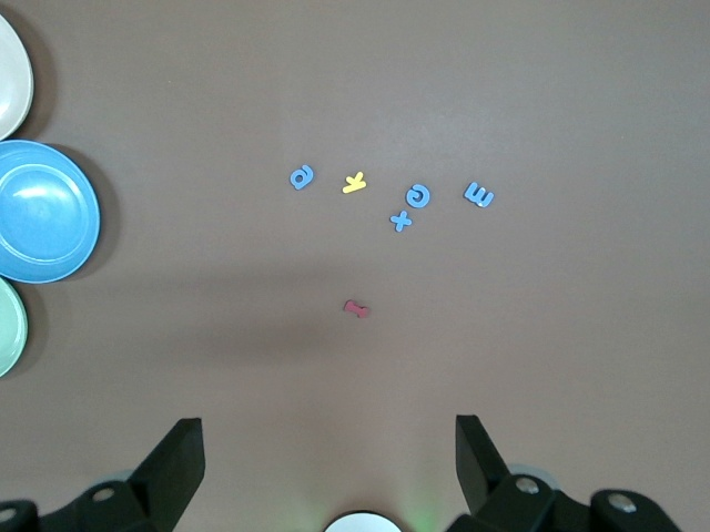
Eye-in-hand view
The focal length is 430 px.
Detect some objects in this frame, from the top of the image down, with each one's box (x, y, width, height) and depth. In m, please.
1. blue plate: [0, 141, 100, 143], 0.609 m
2. blue foam letter: [291, 165, 23, 26], 0.602 m
3. blue foam letter: [464, 182, 31, 25], 0.604 m
4. blue foam letter: [406, 184, 24, 24], 0.606 m
5. green plate: [0, 278, 28, 99], 0.627 m

